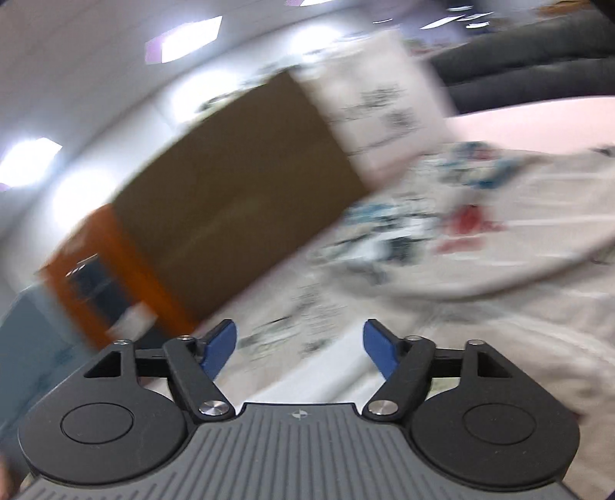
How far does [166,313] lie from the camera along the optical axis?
1.537ft

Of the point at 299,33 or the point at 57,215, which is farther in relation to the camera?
the point at 299,33

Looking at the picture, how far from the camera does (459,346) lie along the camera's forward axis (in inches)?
6.44

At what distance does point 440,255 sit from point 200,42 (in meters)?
3.98

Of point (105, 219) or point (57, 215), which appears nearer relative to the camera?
point (105, 219)

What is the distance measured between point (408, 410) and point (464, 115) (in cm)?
74.6

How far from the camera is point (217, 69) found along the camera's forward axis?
3403 mm

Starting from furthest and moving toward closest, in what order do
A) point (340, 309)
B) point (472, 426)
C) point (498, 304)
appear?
point (340, 309) > point (498, 304) > point (472, 426)

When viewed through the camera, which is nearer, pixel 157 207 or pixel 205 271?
pixel 157 207

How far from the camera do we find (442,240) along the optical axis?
0.26 m

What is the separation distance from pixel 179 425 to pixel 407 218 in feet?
1.07

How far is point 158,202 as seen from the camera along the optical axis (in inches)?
17.01

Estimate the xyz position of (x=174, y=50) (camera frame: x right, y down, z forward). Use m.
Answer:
(-1.518, -2.473, 2.537)

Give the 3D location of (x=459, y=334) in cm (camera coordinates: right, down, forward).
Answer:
(10.9, 5.3, 17.1)

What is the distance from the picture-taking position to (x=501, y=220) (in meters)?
0.21

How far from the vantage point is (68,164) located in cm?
277.2

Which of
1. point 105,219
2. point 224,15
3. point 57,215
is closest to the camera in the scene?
point 105,219

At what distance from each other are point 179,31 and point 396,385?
356.4 centimetres

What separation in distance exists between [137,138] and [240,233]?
3.76 m

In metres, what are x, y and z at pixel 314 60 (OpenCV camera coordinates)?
(0.025, -0.367, 0.447)

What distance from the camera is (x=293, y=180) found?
47.3 cm

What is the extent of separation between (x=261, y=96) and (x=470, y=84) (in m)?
1.32

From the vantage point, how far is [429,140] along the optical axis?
0.52 m
